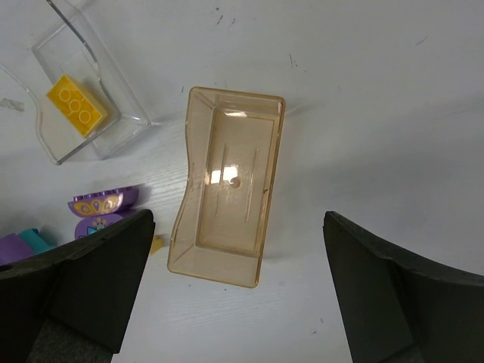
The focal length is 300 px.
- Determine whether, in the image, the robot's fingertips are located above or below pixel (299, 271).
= above
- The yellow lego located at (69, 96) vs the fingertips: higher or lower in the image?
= higher
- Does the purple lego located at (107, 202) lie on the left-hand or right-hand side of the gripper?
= left
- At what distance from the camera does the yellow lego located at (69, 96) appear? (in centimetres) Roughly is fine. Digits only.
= 30
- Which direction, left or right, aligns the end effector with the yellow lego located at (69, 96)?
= left
